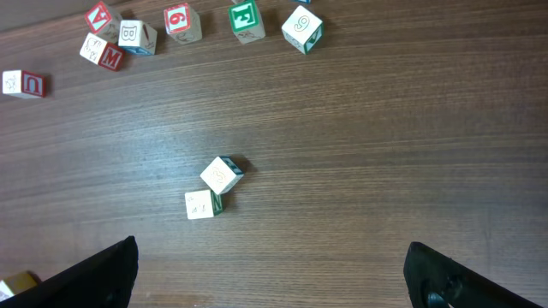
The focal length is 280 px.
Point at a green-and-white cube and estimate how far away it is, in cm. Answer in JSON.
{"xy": [244, 14], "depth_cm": 29.2}
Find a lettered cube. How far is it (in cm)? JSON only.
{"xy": [183, 26], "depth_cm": 30.6}
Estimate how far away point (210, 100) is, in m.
0.330
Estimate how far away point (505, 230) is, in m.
0.267
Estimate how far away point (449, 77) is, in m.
0.279
